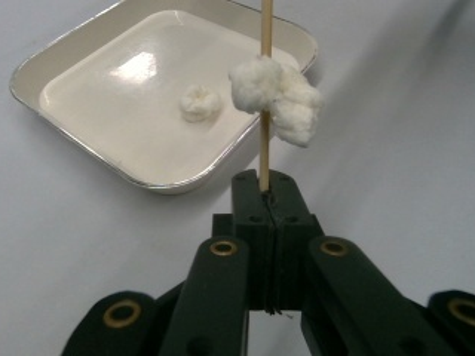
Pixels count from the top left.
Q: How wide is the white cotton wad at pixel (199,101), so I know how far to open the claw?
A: About 24 millimetres.
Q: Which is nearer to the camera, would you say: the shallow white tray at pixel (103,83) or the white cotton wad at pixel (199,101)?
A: The white cotton wad.
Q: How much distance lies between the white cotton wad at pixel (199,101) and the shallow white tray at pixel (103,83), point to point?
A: About 76 millimetres.
